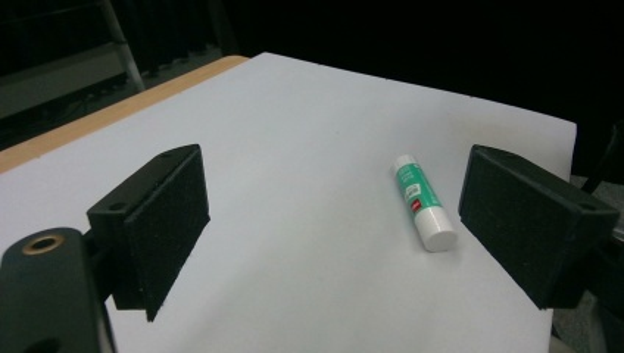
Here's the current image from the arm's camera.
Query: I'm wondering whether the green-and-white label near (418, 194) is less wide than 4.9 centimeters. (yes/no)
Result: yes
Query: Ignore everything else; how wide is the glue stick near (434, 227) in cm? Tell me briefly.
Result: Approximately 2.2 centimeters.
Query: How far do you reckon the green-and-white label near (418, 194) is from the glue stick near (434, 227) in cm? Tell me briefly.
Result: Straight line: 3.5 centimeters.
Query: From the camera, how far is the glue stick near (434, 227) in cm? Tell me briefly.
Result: Its depth is about 23.8 centimeters.
